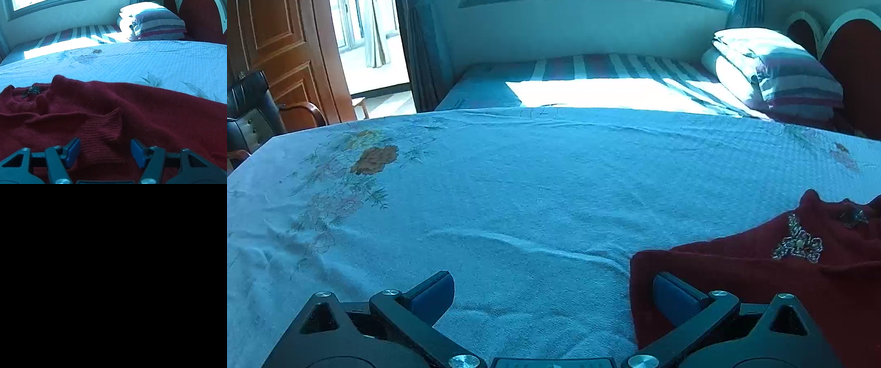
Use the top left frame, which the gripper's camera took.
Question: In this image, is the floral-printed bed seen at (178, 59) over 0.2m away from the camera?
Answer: yep

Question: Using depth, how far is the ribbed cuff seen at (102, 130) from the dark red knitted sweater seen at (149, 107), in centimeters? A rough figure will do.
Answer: Approximately 8cm.

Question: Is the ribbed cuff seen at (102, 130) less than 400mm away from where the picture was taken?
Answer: yep

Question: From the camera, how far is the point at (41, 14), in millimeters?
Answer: Somewhere near 1423mm.

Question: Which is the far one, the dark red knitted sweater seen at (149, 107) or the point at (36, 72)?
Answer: It would be the point at (36, 72).

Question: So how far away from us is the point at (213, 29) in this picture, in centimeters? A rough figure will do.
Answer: About 89cm.

